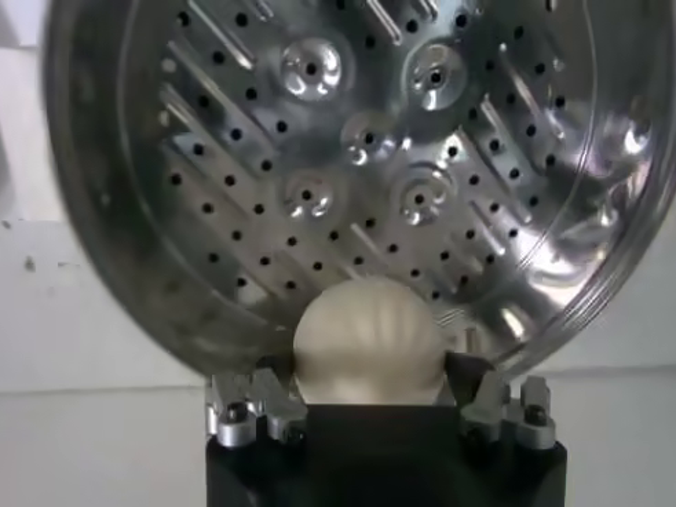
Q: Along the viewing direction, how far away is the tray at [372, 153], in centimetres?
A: about 28.2 cm
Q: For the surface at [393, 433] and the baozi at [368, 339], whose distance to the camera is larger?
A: the baozi at [368, 339]
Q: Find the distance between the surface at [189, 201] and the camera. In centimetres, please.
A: about 28.5 cm
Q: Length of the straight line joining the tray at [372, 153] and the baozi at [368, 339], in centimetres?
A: about 12.0 cm
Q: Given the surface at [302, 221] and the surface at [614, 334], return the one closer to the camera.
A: the surface at [302, 221]
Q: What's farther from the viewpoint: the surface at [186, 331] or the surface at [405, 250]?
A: the surface at [405, 250]
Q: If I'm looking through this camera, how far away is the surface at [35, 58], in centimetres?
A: about 20.3 cm
